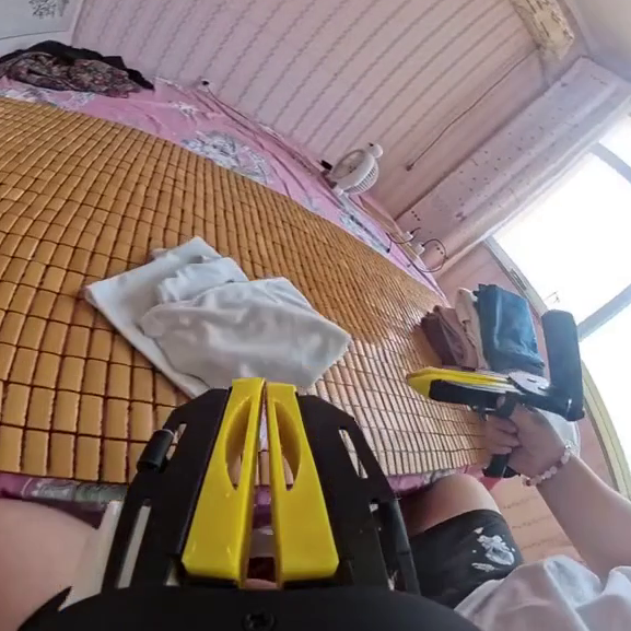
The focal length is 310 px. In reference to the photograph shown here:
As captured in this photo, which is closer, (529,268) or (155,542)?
(155,542)

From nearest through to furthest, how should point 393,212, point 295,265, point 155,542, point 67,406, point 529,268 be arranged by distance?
point 155,542, point 67,406, point 295,265, point 529,268, point 393,212

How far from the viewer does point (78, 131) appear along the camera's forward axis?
0.588 m

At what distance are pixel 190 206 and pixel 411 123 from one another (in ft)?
7.897

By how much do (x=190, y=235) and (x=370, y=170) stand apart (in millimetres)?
1344

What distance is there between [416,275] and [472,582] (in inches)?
60.65

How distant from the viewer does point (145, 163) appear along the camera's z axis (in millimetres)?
669

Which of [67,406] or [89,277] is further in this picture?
[89,277]

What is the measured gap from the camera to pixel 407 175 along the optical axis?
265.8 centimetres

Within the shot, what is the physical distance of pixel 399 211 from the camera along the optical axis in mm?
2932

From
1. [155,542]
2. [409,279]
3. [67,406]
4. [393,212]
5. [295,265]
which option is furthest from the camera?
[393,212]

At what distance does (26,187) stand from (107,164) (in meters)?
0.222

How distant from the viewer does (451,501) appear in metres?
0.585

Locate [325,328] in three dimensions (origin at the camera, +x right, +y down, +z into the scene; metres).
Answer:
(0.016, 0.021, 0.511)

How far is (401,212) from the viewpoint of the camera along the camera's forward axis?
2.918 meters

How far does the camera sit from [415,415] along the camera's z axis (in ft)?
2.378

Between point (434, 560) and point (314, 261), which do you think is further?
point (314, 261)

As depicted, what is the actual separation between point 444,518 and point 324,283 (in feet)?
2.131

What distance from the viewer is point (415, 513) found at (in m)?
0.607

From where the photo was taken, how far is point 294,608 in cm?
3.8

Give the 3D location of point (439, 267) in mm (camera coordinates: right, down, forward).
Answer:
(986, -407, 2394)

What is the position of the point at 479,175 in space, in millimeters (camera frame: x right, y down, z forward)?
(1485, -1303, 2491)

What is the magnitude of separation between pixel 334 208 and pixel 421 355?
32.73 inches
